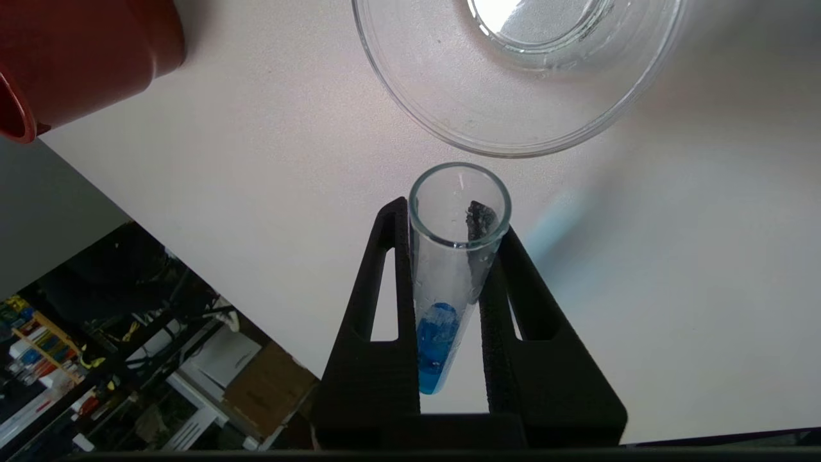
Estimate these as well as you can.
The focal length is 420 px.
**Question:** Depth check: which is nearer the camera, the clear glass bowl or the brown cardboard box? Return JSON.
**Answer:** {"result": "clear glass bowl"}

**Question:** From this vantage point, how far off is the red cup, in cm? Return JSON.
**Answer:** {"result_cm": 18.3}

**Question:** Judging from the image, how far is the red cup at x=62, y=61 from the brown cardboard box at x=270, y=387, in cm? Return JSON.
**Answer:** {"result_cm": 243.9}

